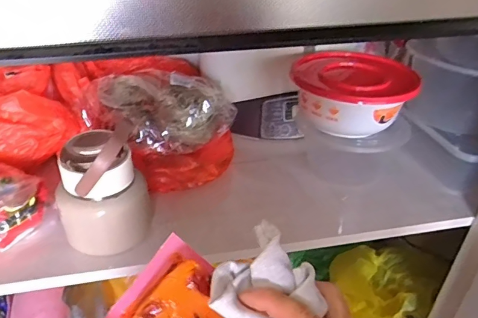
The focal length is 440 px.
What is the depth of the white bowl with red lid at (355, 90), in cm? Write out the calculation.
Endpoints: (290, 75), (421, 87)
Actual size ≈ 18.4 cm
Apparent size = sqrt((421 - 290)^2 + (87 - 75)^2) = 132 px
Distance = focal length * actual size / apparent size = 440 * 18.4 / 132 = 61.3 cm
